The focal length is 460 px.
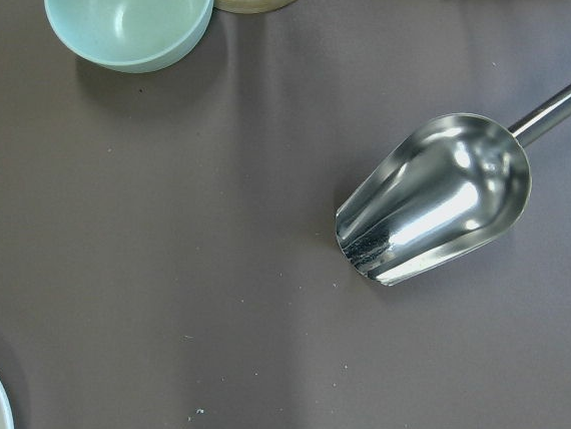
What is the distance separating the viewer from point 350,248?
365mm

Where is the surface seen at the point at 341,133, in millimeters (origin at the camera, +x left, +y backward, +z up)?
(-46, -383, 67)

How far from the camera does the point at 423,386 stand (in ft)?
1.162

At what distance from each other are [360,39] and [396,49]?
0.032 m

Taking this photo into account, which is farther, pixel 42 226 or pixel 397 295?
pixel 42 226

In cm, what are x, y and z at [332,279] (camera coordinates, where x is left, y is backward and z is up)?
(-3.7, -36.9, -5.1)

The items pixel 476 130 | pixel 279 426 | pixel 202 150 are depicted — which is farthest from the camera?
pixel 202 150

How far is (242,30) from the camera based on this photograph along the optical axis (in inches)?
15.79

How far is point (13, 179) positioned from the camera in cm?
40.2

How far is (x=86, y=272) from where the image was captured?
0.387 meters

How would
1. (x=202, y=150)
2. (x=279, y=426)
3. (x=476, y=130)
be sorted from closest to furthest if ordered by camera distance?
(x=476, y=130), (x=279, y=426), (x=202, y=150)

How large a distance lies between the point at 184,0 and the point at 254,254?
0.225 metres

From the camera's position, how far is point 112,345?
0.378 meters

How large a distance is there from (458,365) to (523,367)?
0.159ft

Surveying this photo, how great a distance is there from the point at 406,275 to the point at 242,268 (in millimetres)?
129

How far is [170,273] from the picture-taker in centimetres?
38.1

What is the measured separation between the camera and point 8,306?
1.277 feet

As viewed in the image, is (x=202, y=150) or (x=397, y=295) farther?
(x=202, y=150)

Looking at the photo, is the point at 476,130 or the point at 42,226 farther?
the point at 42,226

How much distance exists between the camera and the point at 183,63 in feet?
1.319

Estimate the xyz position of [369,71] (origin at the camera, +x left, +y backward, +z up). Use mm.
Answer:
(-70, -387, 120)

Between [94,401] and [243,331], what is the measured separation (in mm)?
132

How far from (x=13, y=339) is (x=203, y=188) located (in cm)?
19.9
